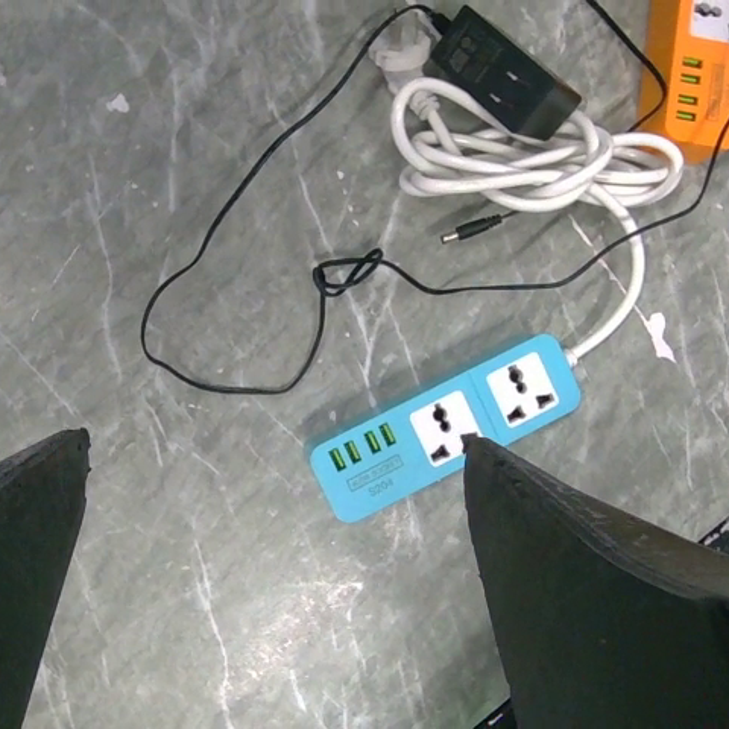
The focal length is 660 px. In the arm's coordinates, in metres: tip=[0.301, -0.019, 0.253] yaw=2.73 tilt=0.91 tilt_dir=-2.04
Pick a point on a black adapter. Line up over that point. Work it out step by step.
Black adapter: at (488, 67)
Going straight down, the gripper lands at: (264, 406)
Offset right in the picture ≈ 0.117 m
Offset up in the picture ≈ 0.183 m
Picture right, in the arm's axes = (cos(yaw), sin(yaw)) = (cos(2.73), sin(2.73)) = (-0.916, 0.400)
Picture up, in the arm's axes = (-sin(yaw), cos(yaw)) = (-0.400, -0.916)
Move = offset right * picture right + offset up * picture up = 0.117 * (-0.916, 0.400) + 0.183 * (-0.400, -0.916) = (-0.180, -0.121) m
Goal = tip + move = (0.301, -0.019) + (-0.180, -0.121) = (0.121, -0.140) m
Distance to move = sqrt((-0.180)^2 + (-0.121)^2) = 0.217 m
Lined up to begin with (within 0.02 m)? 0.217 >= 0.02, so no
